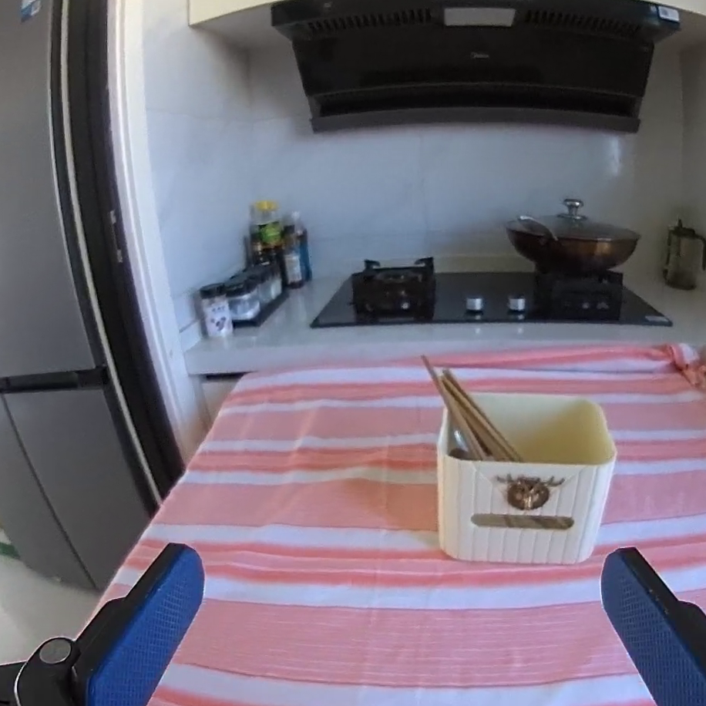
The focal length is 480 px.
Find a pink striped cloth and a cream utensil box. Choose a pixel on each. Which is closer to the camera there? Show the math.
Pink striped cloth: pixel (358, 685), depth: about 34.1 cm
Cream utensil box: pixel (534, 511), depth: about 41.0 cm
Depths: 34.1 < 41.0
Closer to the camera: pink striped cloth
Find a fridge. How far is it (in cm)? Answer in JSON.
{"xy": [63, 452], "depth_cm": 98.0}
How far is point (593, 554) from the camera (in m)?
0.446
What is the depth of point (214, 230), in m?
0.994
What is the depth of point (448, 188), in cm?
122.8
